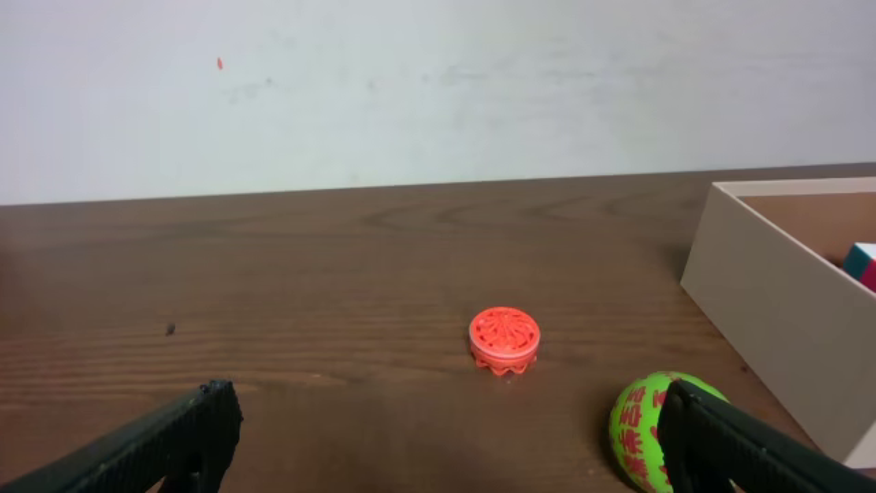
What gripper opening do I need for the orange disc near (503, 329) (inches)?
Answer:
2.0 in
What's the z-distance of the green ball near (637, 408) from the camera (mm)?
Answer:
232 mm
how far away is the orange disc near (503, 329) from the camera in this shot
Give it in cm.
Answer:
33.3 cm
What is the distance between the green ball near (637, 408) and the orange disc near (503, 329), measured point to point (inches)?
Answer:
4.7 in
